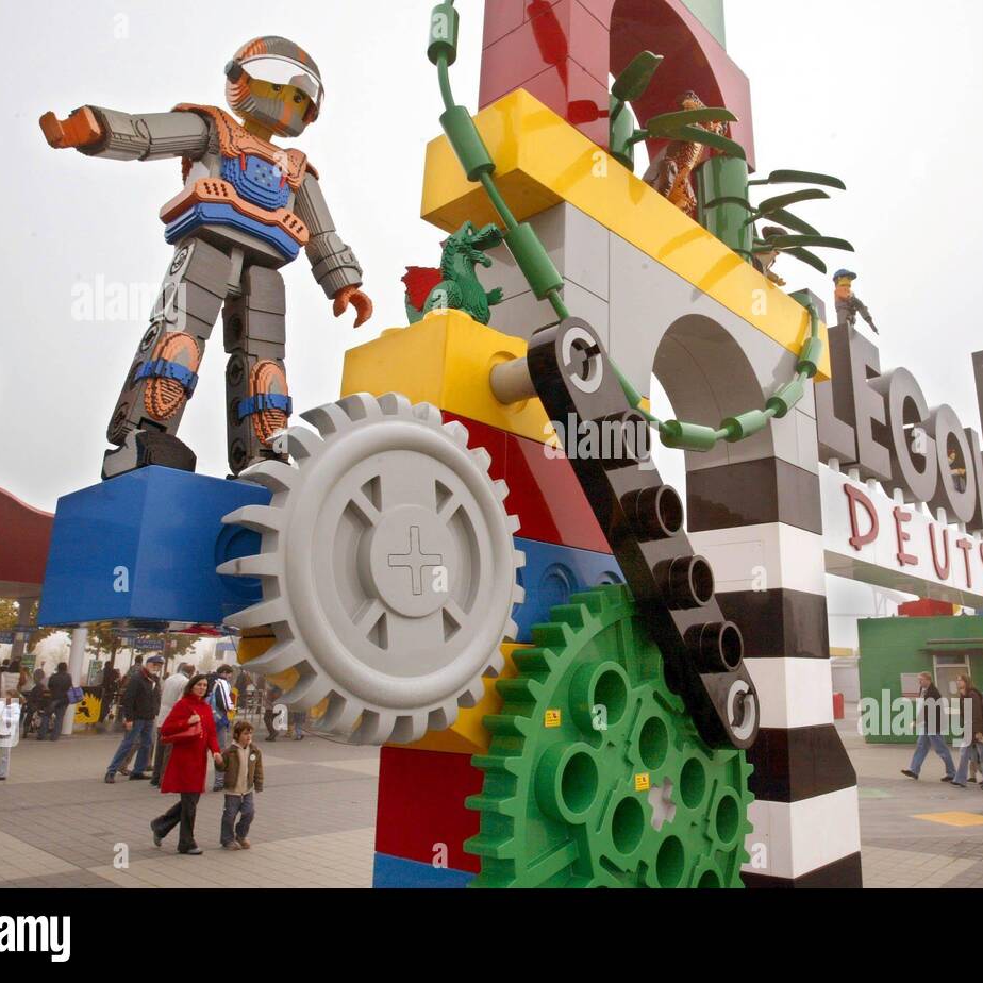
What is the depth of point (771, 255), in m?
4.664
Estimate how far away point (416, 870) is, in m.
2.381
